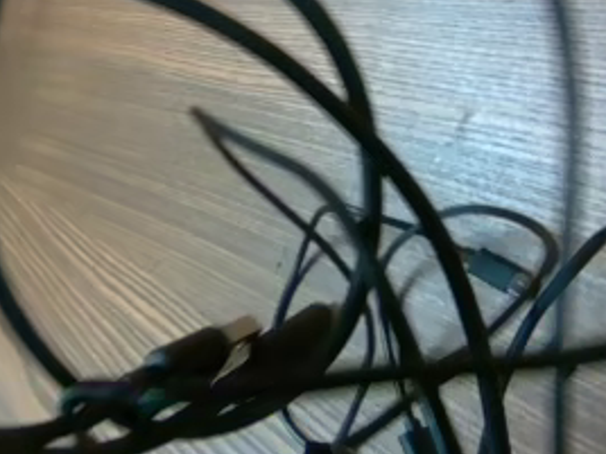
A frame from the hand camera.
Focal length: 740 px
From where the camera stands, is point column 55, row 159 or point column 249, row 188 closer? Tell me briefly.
That would be point column 249, row 188.
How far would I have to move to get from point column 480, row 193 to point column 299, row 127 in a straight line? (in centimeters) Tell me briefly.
I get 10.7 cm.
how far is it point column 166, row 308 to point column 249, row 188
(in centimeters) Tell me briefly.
They're about 8.8 cm apart.
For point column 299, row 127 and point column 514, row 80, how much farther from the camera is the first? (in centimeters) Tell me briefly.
The gap is 7.5 cm.
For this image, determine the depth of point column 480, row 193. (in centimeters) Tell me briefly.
Roughly 29.4 cm from the viewpoint.
